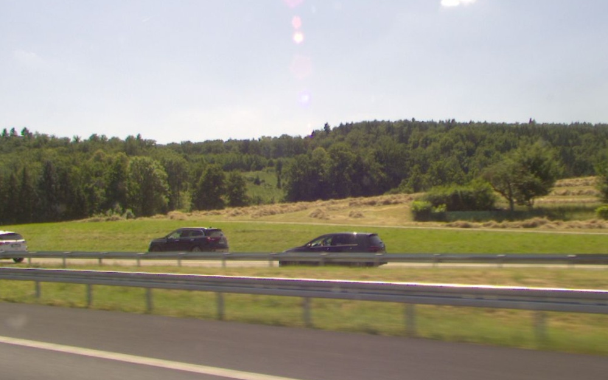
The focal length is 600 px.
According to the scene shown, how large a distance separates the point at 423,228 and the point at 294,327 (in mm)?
39792

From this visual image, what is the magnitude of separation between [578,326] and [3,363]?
8954 millimetres

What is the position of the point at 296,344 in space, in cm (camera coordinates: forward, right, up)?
(829, -10, -209)

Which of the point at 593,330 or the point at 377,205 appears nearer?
the point at 593,330

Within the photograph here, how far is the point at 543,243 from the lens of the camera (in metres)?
37.3

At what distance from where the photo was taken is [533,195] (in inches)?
2269

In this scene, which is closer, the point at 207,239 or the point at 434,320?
the point at 434,320

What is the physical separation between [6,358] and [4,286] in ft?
41.4

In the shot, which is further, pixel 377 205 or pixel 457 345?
pixel 377 205

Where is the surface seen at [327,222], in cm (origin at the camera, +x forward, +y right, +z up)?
(5483, 216, -288)

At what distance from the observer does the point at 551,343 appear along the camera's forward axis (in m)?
8.05

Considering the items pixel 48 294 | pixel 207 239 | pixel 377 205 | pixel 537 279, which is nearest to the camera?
pixel 537 279

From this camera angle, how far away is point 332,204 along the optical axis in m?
76.7

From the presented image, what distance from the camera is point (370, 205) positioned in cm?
6860

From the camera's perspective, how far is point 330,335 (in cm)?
913

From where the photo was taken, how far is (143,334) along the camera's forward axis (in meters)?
9.38

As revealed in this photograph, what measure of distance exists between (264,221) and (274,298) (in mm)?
39898

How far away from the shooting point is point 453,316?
11.0 m

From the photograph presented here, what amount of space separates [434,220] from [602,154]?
18342mm

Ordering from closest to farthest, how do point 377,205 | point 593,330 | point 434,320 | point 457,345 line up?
point 457,345 < point 593,330 < point 434,320 < point 377,205

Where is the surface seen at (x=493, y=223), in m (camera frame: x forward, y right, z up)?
(49.86, 15.98, -2.75)

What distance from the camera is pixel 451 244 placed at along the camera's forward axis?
38692 mm

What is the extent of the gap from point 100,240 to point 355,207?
1094 inches
